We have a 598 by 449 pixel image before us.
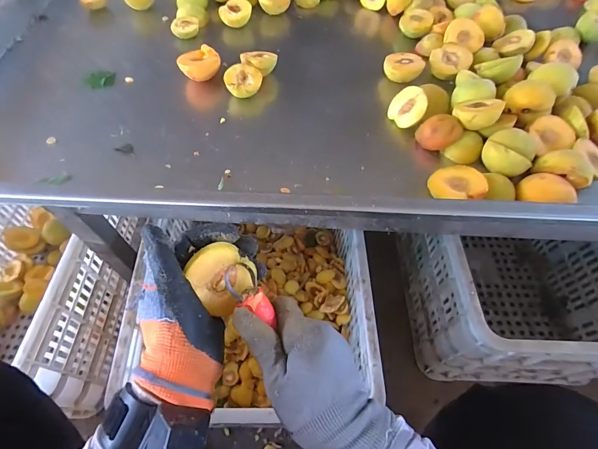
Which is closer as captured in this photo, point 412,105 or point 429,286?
point 412,105

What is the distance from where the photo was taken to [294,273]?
659 millimetres

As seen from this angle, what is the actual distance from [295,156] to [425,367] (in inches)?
20.49

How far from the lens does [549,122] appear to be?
1.545 ft

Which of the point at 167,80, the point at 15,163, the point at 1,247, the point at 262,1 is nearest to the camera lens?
the point at 15,163

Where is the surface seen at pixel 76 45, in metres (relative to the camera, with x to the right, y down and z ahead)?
(-0.445, -0.358, 0.652)

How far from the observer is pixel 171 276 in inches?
9.83

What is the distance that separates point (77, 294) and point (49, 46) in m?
0.494

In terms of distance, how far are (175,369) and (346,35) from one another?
2.226ft

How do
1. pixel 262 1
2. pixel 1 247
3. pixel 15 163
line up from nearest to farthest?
pixel 15 163
pixel 262 1
pixel 1 247

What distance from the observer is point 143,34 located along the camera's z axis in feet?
2.184

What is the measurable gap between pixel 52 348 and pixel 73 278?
111mm

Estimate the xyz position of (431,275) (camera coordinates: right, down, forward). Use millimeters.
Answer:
(255, 99, 670)

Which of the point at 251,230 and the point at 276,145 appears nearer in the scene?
the point at 276,145

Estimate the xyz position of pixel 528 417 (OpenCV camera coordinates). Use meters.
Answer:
(0.219, 0.184, 0.336)

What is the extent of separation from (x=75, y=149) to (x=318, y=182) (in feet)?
1.193

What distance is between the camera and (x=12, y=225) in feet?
2.580

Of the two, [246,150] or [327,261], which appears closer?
[246,150]

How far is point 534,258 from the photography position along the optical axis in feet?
2.737

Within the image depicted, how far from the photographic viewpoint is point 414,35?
636mm

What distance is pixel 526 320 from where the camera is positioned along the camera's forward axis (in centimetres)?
75.4

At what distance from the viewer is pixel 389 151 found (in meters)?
0.509

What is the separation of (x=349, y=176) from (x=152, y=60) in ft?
1.459
